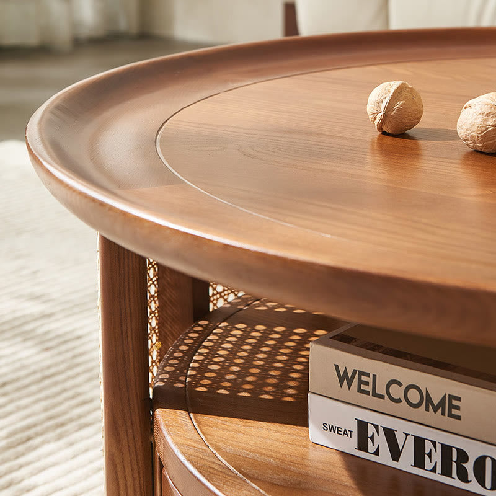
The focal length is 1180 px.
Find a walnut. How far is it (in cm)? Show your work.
Position in the image: (394, 107)
Opposite edges: (367, 108), (423, 106)
Span in pixels = √((423 − 367)² + (108 − 106)²) = 56 px
Physical span ≈ 3.8 cm
Depth = focal length × physical span ÷ span in pixels = 1180 × 3.8 ÷ 56 = 80.1 cm
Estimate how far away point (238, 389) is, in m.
0.830
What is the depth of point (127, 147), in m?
0.781
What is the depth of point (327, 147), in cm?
78.7
